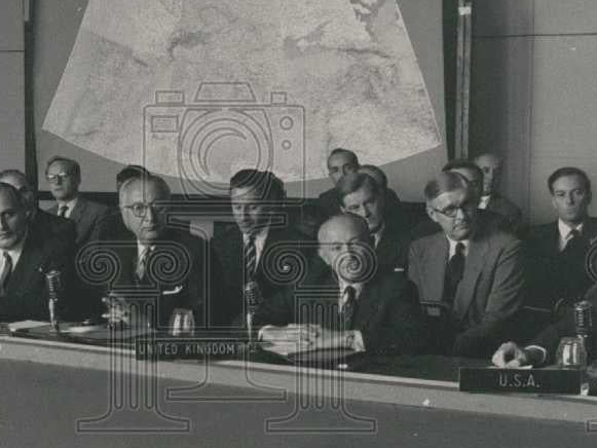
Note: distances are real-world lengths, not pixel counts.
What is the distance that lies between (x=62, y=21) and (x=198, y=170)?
4.66 feet

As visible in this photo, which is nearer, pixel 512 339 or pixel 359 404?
pixel 359 404

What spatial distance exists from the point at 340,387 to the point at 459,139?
367cm

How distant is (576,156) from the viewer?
6.51 meters

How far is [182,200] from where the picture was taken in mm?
7564

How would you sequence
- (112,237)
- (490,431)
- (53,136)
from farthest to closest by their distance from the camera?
(53,136)
(112,237)
(490,431)

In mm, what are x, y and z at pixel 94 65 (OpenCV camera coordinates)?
(-1304, -1013, 7957)

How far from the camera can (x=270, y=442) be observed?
8.87 ft

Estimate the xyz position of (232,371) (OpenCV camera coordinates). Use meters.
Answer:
(-0.18, 0.40, 3.35)

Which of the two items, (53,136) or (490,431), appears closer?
(490,431)

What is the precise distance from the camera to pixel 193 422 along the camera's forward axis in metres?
2.89

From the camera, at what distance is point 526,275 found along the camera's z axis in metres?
5.72

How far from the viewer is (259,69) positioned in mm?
7511

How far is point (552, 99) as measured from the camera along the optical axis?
6584 millimetres

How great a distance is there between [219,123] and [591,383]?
4.77 metres

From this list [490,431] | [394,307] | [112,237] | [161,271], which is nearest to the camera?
[490,431]

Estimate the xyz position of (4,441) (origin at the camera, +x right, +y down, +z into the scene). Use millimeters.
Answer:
(-636, 471, 2665)

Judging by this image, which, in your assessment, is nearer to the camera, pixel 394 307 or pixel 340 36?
pixel 394 307

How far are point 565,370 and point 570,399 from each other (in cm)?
9

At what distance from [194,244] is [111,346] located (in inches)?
58.0

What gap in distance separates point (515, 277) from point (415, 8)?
7.03 ft

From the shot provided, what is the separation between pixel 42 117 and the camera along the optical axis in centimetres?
803

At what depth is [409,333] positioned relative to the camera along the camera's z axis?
407 cm
